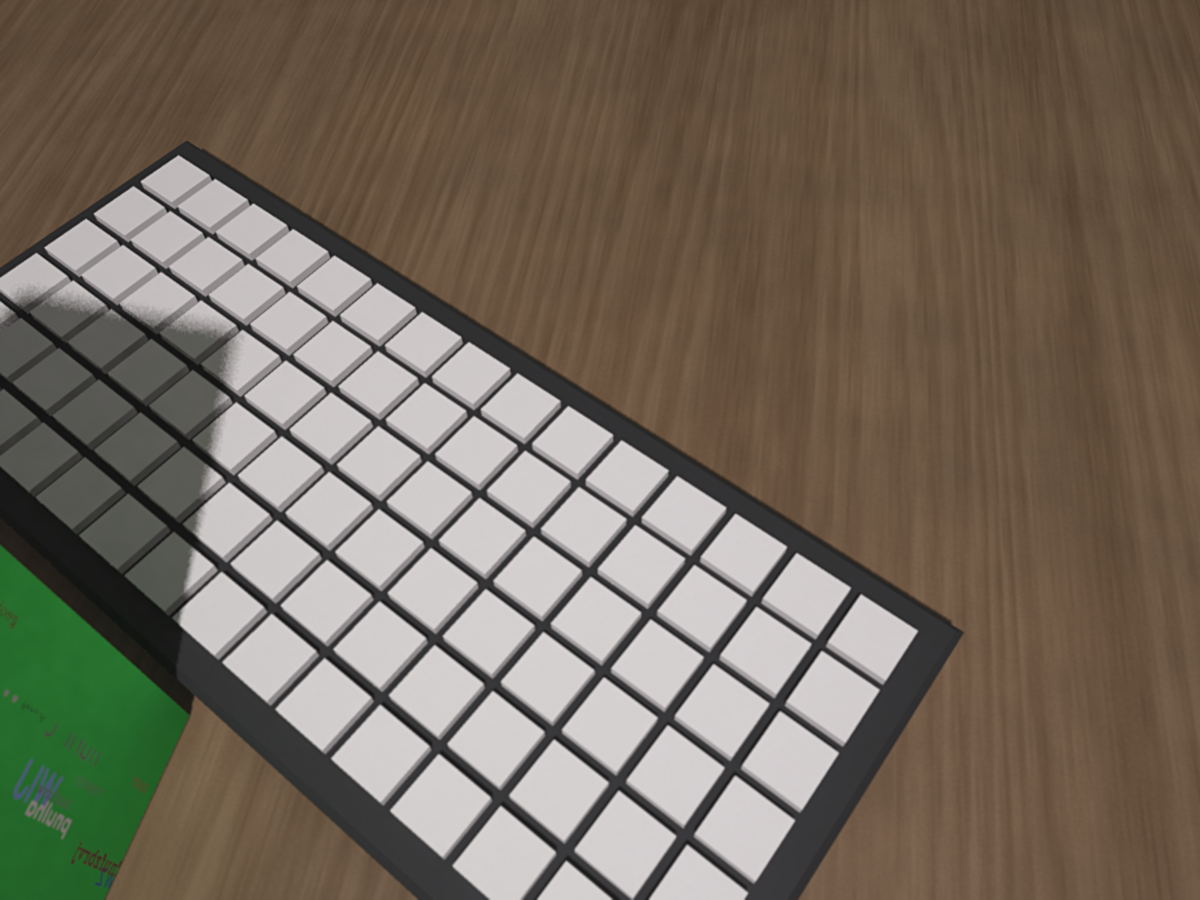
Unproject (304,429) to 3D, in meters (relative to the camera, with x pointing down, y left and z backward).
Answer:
(-0.006, 0.083, -0.282)

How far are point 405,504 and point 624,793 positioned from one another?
0.094 m

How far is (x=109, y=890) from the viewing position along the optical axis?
0.234m

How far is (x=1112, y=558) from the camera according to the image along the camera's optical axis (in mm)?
278

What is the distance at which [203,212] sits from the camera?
32.8 cm

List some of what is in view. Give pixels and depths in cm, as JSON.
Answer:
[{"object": "keyboard", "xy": [435, 563], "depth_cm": 25.9}]

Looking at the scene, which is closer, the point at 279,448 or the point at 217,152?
the point at 279,448

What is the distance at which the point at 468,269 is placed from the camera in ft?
1.106

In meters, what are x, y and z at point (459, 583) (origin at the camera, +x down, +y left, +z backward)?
(0.034, 0.036, -0.256)

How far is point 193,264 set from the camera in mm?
316

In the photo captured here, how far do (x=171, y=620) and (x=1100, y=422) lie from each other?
0.268 metres

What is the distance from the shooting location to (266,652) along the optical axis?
0.810 feet

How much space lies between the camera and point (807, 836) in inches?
8.88

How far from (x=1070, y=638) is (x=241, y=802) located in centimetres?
21.5

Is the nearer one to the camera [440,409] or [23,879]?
[23,879]

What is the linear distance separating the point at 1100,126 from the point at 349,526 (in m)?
0.308

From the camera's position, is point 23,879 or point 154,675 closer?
point 23,879

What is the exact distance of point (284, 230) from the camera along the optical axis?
0.325 metres
